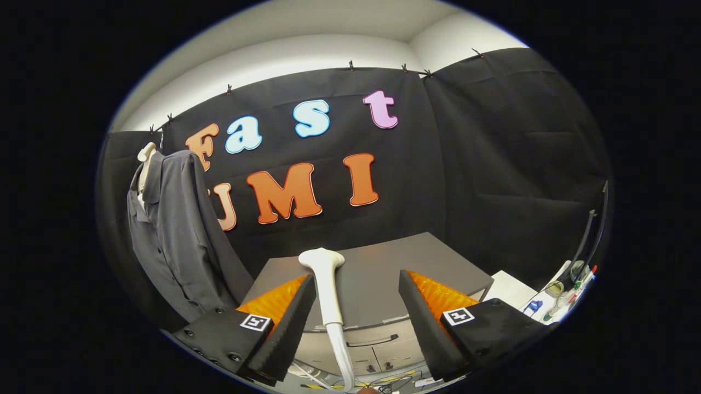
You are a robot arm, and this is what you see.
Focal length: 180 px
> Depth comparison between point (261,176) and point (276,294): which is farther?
Point (261,176)
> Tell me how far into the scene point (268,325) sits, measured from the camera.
6.1 cm
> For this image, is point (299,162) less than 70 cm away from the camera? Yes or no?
No
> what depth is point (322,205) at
99.2 cm
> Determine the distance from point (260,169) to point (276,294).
93.9 cm
